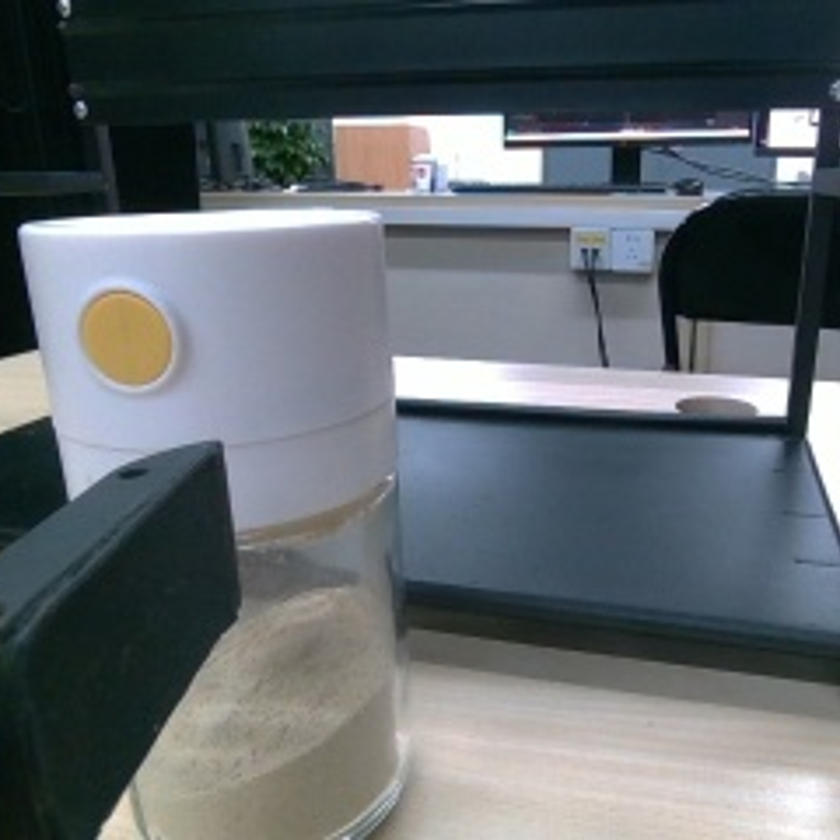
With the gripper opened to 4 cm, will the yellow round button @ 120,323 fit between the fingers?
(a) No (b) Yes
(b)

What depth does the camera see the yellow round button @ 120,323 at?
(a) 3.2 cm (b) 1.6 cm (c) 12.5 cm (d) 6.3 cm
(c)

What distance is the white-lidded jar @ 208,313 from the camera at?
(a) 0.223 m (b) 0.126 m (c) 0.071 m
(b)

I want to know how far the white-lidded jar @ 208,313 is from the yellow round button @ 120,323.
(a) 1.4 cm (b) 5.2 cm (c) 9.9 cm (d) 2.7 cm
(a)

